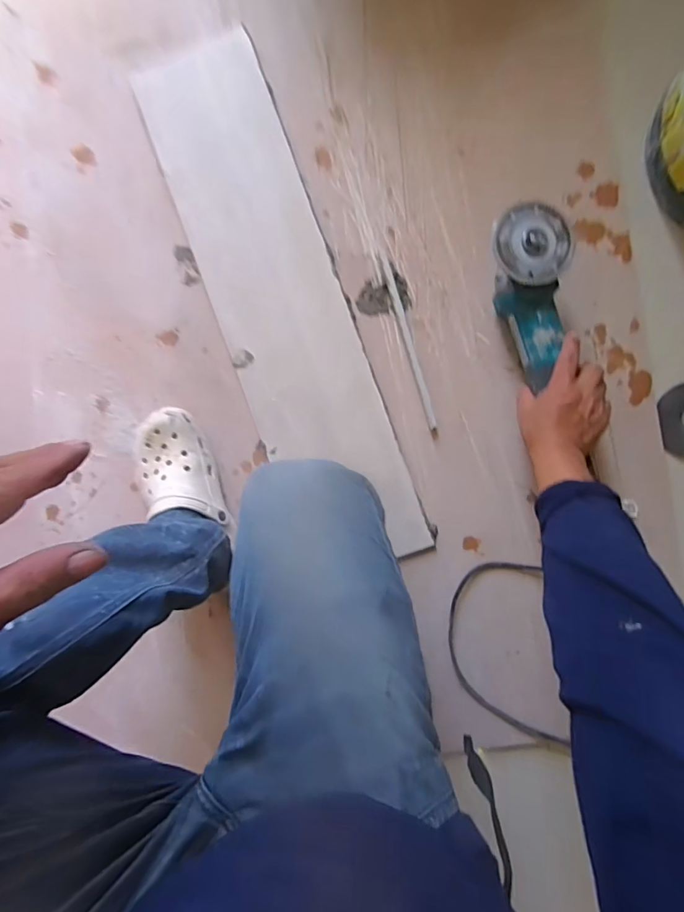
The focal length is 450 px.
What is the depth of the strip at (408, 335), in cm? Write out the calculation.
Edges: (382, 255), (437, 436)
Real span ≈ 26.8 cm
Span in the image = √((437 − 382)² + (436 − 255)²) = 189 px
Depth = focal length × real span / span in the image = 450 × 26.8 / 189 = 63.8 cm
